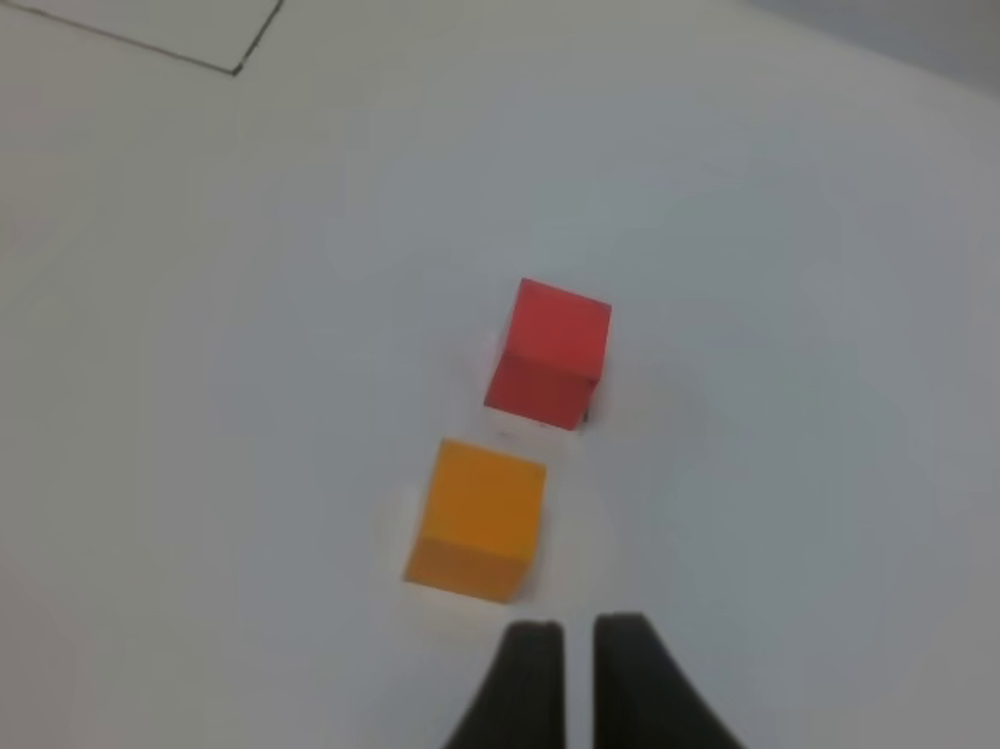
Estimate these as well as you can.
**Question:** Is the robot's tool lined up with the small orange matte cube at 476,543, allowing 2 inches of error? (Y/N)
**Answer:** N.

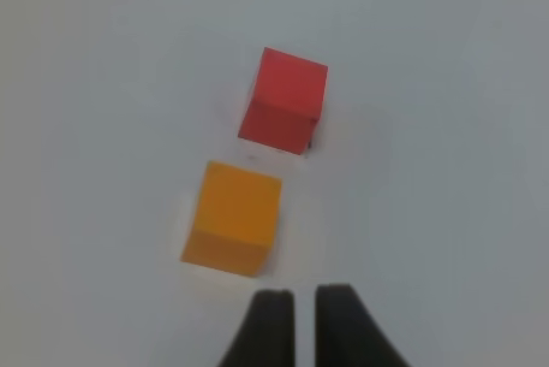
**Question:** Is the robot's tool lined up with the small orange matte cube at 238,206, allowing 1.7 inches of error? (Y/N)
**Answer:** N.

